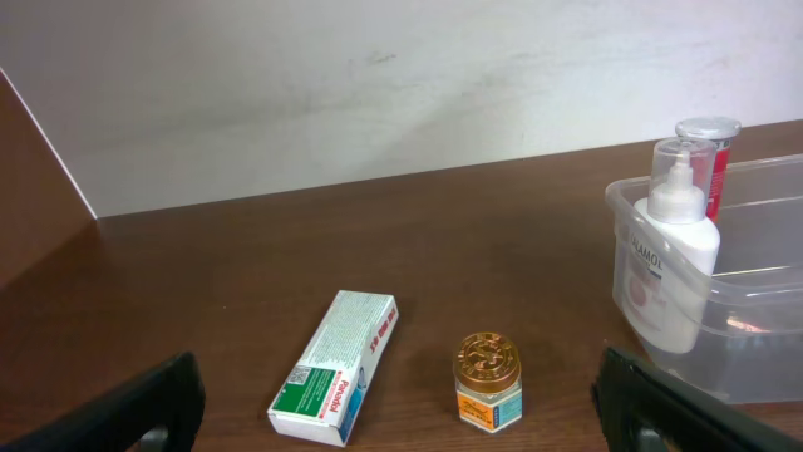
<question>To switch this shot from landscape to portrait, suppose you rotate it a quarter turn to the left, counterclockwise. Would the small gold-lidded jar at (486, 357) then sit above or below the white pump bottle at (665, 306)?</question>
<answer>below</answer>
<question>Is the white pump bottle at (665, 306) the wrong answer to 'which is more to the left in this image, the white pump bottle at (665, 306) or the small gold-lidded jar at (486, 357)?'</question>
<answer>yes</answer>
